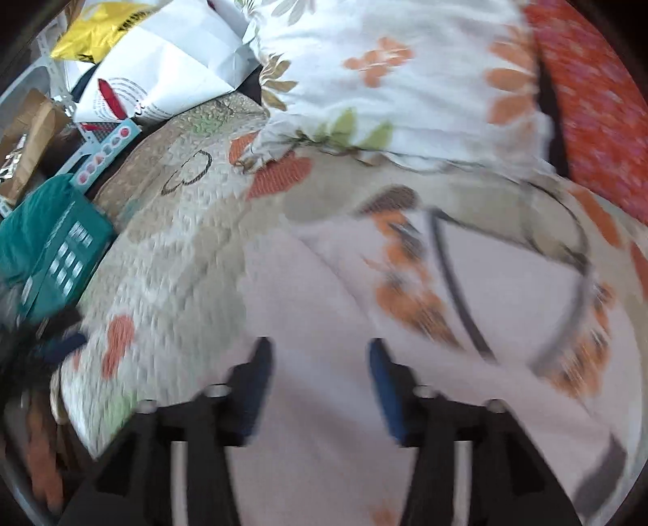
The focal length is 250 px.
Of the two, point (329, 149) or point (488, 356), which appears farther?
point (329, 149)

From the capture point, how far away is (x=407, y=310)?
0.18 metres

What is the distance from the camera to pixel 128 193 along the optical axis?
37.6 cm

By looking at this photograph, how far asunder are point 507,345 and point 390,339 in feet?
0.31

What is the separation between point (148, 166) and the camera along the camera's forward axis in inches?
15.60

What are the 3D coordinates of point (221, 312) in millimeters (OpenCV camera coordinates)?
(-97, 35, 231)

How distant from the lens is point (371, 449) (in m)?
0.14

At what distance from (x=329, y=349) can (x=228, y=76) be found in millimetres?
563

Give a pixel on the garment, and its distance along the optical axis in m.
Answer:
(324, 291), 0.206 m

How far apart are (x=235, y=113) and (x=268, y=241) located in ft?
1.43

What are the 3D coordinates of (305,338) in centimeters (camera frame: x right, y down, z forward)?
(-1.1, 4.8, 19.1)

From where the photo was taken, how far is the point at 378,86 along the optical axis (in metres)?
0.21

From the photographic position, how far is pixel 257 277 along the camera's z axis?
0.789ft

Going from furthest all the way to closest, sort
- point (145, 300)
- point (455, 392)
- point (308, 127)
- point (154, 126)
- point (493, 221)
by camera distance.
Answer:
point (154, 126) > point (308, 127) > point (145, 300) > point (493, 221) > point (455, 392)

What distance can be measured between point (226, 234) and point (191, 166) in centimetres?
22.3

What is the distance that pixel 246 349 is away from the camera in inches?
8.12

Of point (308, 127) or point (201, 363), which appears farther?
point (308, 127)

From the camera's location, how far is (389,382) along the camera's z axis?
8.5 centimetres
